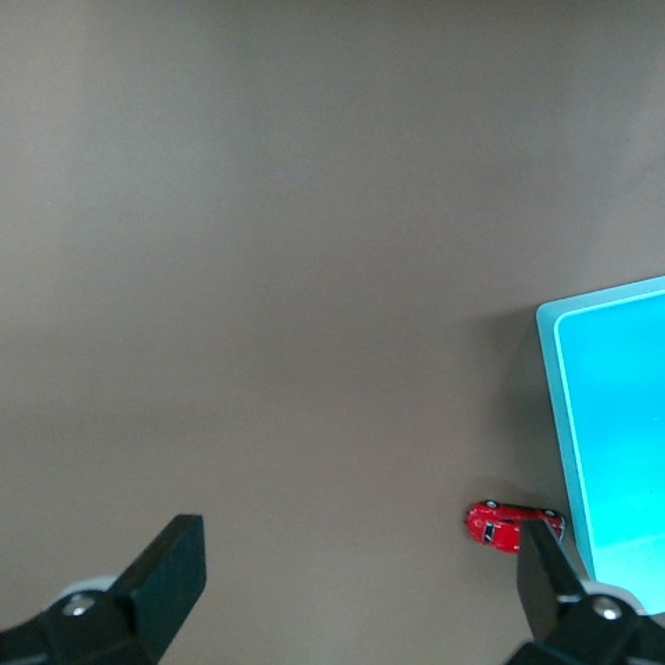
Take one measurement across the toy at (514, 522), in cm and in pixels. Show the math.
Real size ~ 4.8 cm
Endpoints: (510, 552), (517, 506)
Size in the image = sqrt((517 - 510)**2 + (552 - 506)**2) = 47 px
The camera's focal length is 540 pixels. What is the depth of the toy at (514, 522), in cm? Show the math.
Distance from the camera = focal length * real size / size in the image = 540 * 4.8 / 47 = 55.1 cm
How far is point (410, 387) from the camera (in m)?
0.565
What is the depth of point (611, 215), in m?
0.542
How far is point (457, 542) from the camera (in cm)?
59.8
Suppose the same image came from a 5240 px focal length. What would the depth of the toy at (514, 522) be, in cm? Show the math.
Distance from the camera = focal length * real size / size in the image = 5240 * 4.8 / 47 = 535.1 cm
